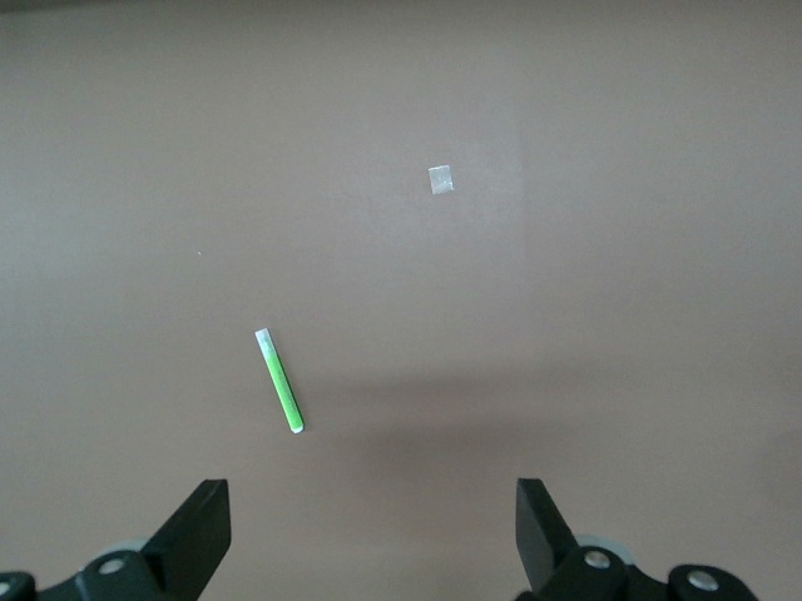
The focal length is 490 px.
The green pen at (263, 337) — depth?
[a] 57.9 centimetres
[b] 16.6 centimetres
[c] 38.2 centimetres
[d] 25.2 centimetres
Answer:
[a] 57.9 centimetres
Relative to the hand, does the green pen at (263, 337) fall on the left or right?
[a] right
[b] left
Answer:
[b] left
